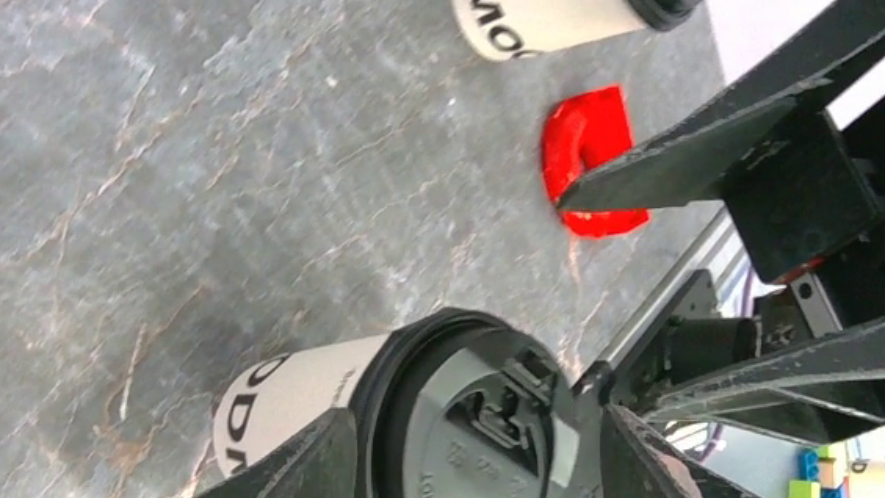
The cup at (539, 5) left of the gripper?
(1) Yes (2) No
2

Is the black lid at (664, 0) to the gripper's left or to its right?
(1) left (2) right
2

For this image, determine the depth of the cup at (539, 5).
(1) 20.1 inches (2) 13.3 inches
2

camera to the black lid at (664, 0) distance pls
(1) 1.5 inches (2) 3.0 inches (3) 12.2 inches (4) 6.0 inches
3

